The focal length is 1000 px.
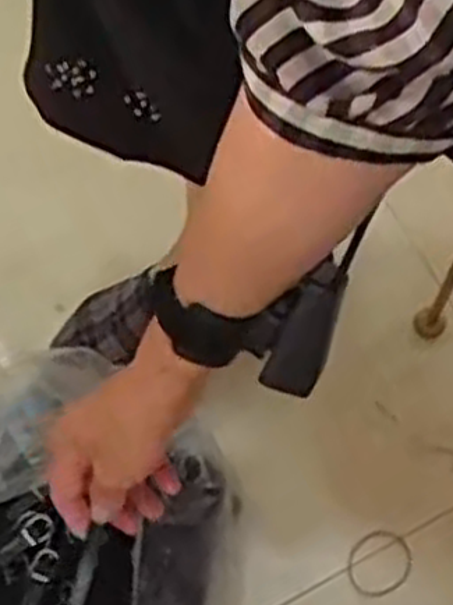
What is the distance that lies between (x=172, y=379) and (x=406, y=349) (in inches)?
12.02

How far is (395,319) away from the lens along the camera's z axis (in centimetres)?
80.0

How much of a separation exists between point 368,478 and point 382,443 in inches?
1.18

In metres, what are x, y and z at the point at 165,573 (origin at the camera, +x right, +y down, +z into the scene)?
(-0.037, 0.164, 0.595)

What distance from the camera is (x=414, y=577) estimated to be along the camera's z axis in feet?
2.416

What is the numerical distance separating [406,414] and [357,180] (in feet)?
1.161

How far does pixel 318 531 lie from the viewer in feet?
2.470

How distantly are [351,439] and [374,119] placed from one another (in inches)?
16.15

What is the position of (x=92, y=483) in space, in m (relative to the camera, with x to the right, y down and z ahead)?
(-0.080, 0.108, 0.595)

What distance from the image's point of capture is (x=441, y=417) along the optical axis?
77.5cm

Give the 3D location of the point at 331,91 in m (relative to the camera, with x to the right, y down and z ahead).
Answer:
(0.041, -0.082, 0.401)

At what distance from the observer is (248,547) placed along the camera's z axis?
74.8 cm

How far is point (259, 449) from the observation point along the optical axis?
30.38 inches

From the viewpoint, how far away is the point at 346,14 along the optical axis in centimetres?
37.9

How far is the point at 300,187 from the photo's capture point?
18.16 inches

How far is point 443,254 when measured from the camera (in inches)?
31.45

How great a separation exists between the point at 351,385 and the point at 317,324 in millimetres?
258

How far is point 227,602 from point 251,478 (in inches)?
3.78
